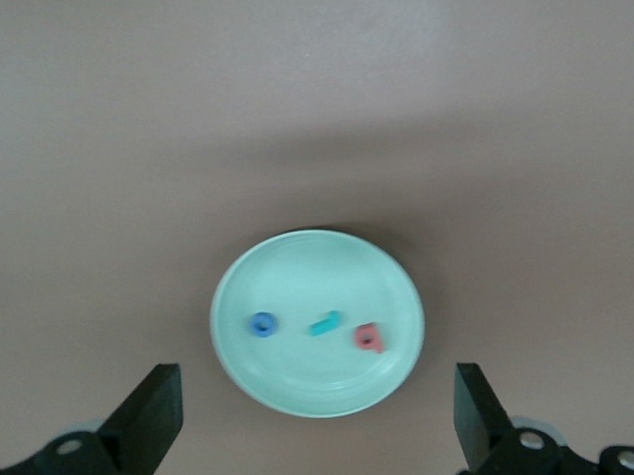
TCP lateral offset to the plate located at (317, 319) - Left by 0.02 metres
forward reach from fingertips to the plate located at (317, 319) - 0.28 metres
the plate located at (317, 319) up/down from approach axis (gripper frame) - Down by 0.08 metres
